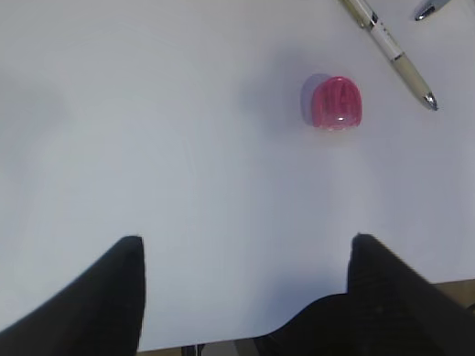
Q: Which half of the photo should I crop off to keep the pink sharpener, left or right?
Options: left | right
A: left
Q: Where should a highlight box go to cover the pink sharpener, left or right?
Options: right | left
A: right
